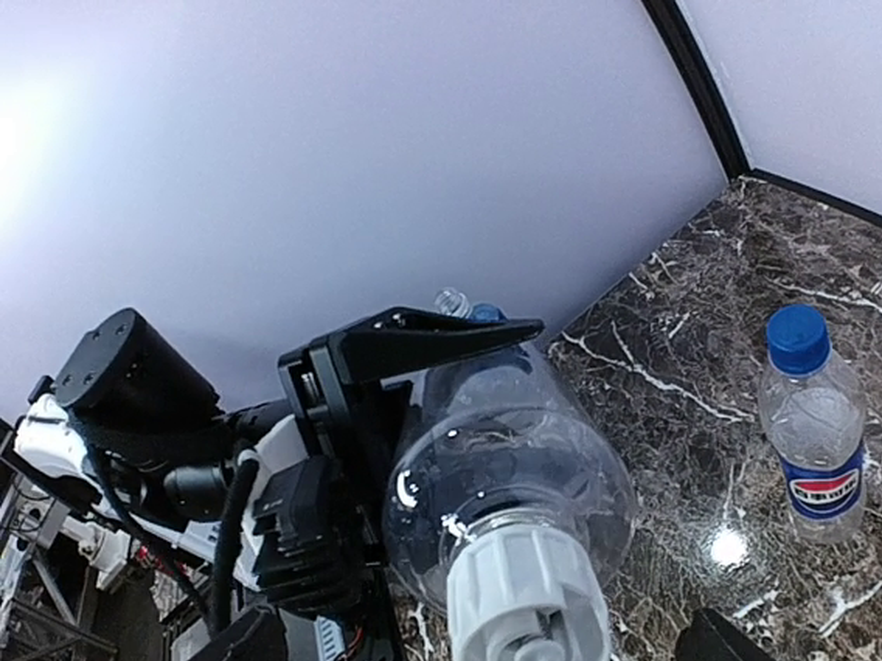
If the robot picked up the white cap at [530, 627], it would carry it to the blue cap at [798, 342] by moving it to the right in the frame.
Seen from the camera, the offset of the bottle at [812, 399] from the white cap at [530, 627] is 15.2 centimetres right, 3.3 centimetres up and 13.6 centimetres forward.
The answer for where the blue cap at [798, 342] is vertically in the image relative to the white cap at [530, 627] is up.
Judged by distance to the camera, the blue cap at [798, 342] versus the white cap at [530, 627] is farther.
